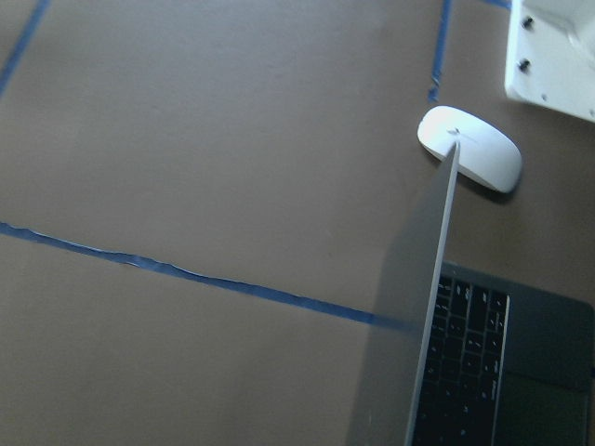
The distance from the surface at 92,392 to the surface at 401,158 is 13 inches.
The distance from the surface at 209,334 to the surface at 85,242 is 5 inches.
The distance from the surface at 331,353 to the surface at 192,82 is 11 inches.
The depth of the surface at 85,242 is 14 inches.
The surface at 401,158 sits 17 inches from the camera.
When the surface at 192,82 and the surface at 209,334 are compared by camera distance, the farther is the surface at 192,82.
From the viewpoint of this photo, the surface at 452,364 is 14 inches away.
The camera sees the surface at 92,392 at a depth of 13 inches.
